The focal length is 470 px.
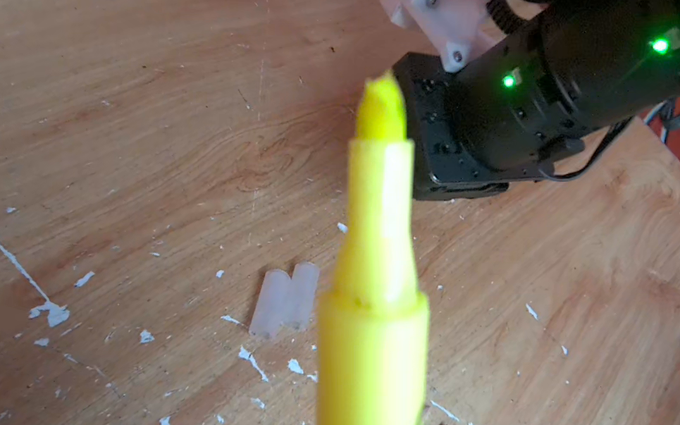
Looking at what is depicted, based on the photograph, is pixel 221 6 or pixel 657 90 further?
pixel 221 6

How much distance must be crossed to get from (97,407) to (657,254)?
17.37 inches

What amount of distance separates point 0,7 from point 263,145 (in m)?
0.181

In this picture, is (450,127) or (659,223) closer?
(450,127)

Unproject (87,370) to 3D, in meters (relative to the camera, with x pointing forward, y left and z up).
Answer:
(0.233, 0.123, -0.073)

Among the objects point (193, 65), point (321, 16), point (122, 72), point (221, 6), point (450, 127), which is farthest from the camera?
point (321, 16)

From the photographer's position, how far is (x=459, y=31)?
0.264m

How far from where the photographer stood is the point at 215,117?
1.076 ft

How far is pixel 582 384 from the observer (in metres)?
0.321

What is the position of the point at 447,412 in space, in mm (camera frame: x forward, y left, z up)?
(280, -66, -113)

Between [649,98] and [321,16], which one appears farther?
[321,16]

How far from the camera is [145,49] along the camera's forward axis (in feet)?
1.099

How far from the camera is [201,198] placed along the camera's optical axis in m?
0.296

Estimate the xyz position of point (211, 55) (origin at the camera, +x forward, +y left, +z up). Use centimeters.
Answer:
(35.2, 9.1, 10.5)

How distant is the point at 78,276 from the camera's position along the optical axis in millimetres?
252

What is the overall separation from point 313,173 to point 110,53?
152mm

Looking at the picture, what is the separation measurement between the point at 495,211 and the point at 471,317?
0.092 meters

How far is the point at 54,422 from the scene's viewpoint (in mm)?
218

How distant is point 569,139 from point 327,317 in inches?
7.44

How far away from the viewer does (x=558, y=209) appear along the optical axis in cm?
39.6

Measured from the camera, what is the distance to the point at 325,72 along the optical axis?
381 mm

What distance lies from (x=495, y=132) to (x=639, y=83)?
0.209 feet

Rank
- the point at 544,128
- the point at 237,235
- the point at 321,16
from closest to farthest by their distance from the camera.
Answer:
1. the point at 544,128
2. the point at 237,235
3. the point at 321,16
